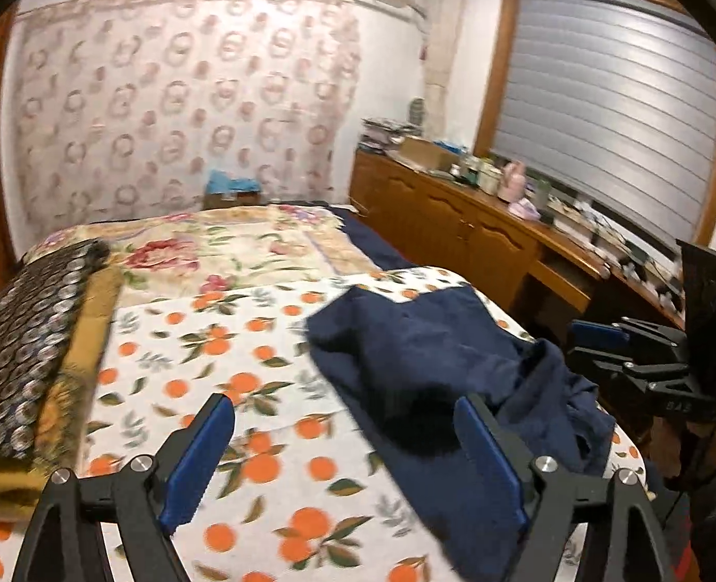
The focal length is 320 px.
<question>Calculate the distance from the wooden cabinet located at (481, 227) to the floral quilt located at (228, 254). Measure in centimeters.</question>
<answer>About 109.1 centimeters</answer>
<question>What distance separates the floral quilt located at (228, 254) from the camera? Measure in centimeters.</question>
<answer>About 98.2 centimeters</answer>
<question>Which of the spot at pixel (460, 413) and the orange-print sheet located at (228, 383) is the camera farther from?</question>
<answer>The orange-print sheet located at (228, 383)</answer>
